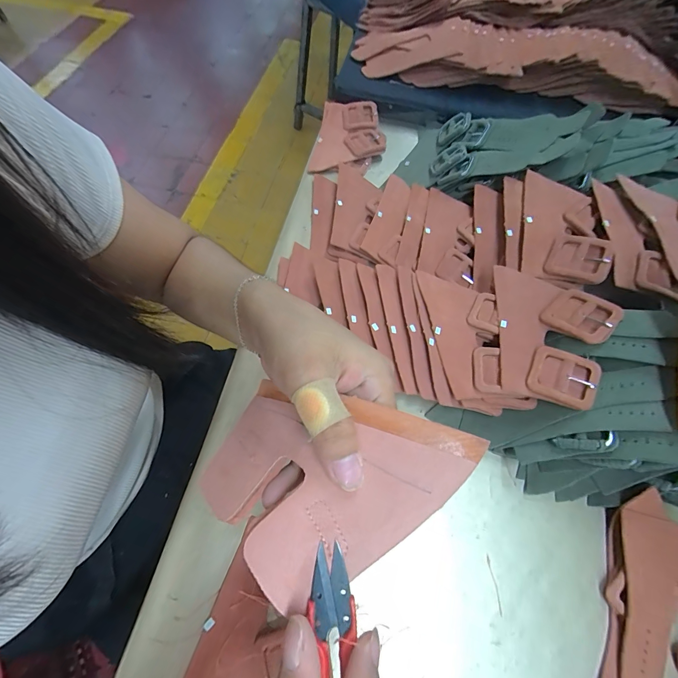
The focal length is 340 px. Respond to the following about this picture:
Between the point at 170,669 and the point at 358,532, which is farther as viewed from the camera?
the point at 170,669

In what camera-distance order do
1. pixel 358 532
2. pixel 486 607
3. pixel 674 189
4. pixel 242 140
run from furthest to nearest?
pixel 242 140 > pixel 674 189 > pixel 486 607 > pixel 358 532

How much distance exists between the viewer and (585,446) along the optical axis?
0.910 feet

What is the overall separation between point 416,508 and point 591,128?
52.1 centimetres

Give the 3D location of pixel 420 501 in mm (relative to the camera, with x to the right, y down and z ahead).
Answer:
(38, 75, 157)

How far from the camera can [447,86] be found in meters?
0.54

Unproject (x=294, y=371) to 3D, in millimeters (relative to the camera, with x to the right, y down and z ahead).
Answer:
(-22, 16, 165)

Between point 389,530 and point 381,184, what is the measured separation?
0.43 m

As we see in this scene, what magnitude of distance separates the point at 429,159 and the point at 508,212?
0.16m

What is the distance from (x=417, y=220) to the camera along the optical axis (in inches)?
16.80

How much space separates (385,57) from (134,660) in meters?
0.81

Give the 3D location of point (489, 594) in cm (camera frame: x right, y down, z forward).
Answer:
(12.3, 20.9, 27.5)

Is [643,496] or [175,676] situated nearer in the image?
[175,676]

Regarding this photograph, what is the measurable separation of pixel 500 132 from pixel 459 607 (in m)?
0.55

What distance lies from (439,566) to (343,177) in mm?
466

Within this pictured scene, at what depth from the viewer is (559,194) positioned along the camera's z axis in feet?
1.27

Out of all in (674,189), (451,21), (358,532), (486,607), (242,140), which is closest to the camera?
(358,532)

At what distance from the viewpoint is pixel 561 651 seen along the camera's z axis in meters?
0.26

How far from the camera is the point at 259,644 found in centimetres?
25.1

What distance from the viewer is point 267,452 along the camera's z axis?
0.612 ft

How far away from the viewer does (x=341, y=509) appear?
6.33 inches

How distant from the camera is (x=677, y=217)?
0.35 meters
